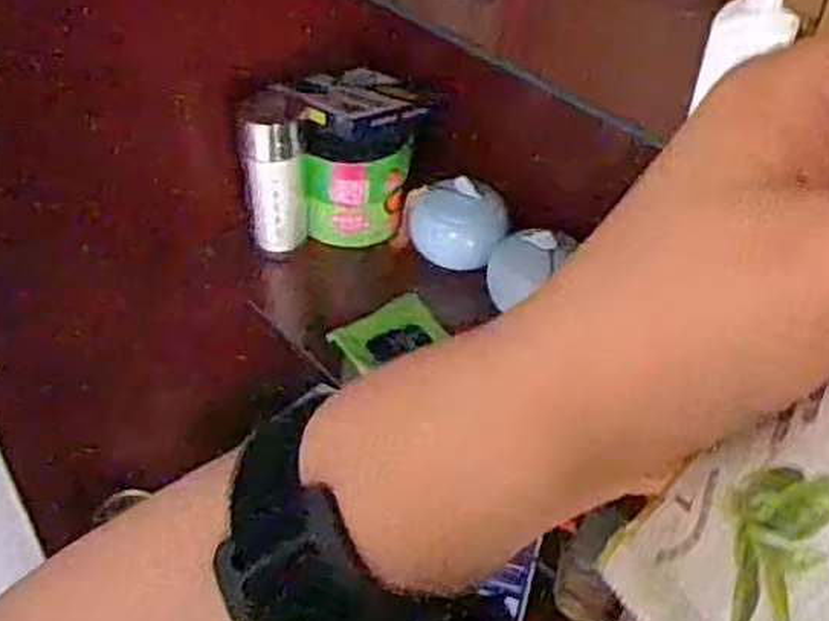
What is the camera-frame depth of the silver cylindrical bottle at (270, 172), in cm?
97.3
